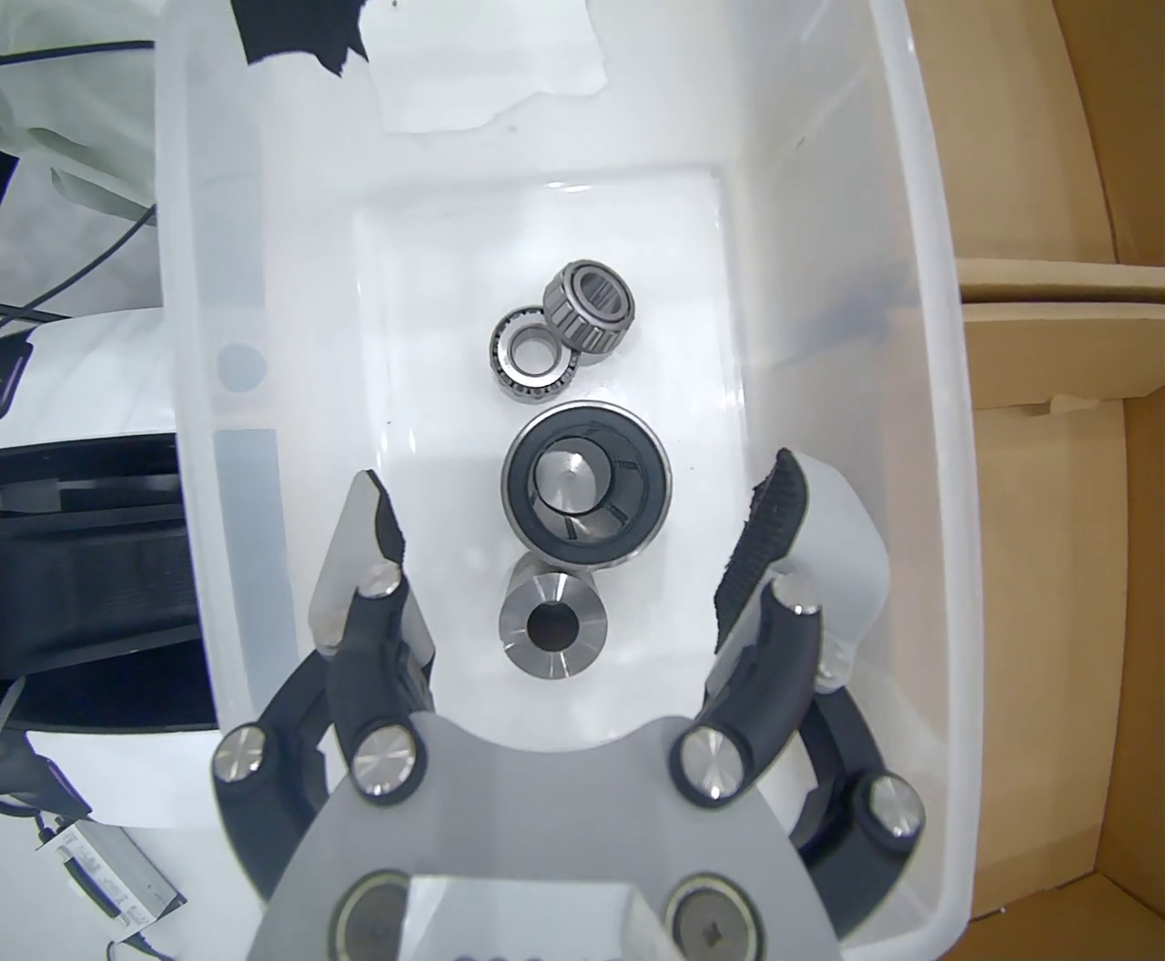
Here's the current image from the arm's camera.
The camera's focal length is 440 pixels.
The short steel sleeve has a width of 3.7 centimeters.
